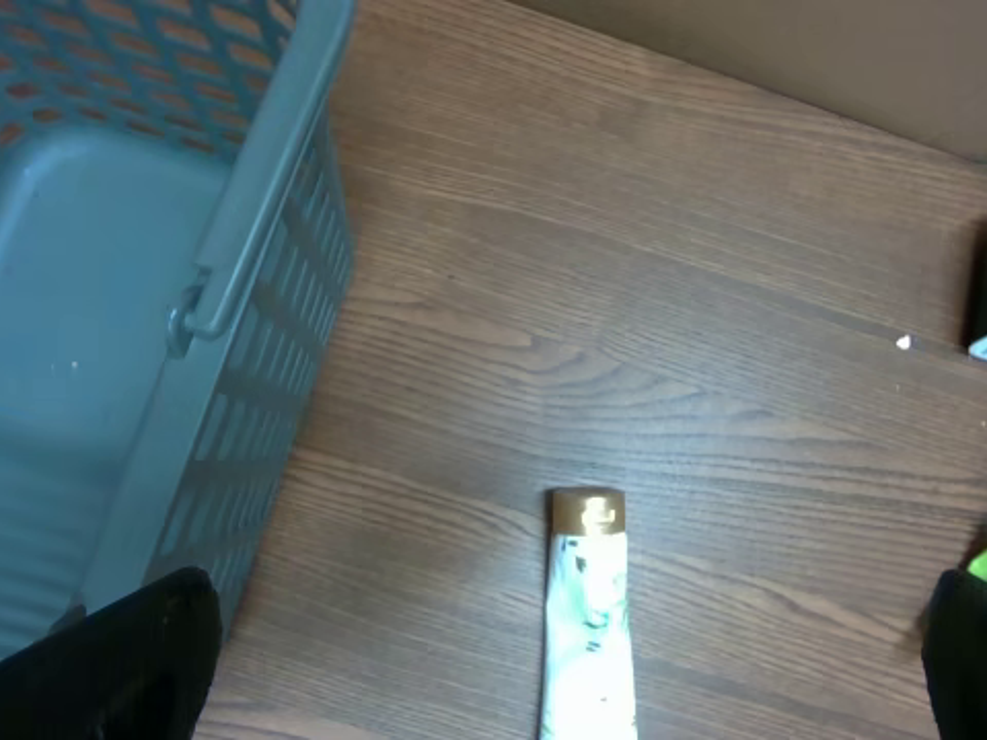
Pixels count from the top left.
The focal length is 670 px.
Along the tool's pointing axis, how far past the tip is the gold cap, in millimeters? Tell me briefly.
278 mm from the fingertips.

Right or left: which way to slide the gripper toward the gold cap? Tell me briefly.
Right, that's it.

